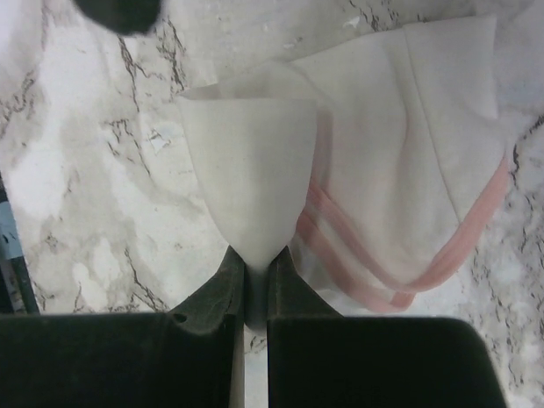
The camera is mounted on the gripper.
Query: Estimate how far from the lens the point at (395, 38) is.
Result: 12.6 centimetres
Query: What's the 3D distance the point at (395, 38) to the point at (270, 107)?
Result: 5.8 centimetres
Query: What's the length of the vector from the point at (245, 356) to the point at (484, 262)?
Result: 11.1 centimetres
Query: Find the depth of the point at (368, 236).
Result: 14.3 centimetres
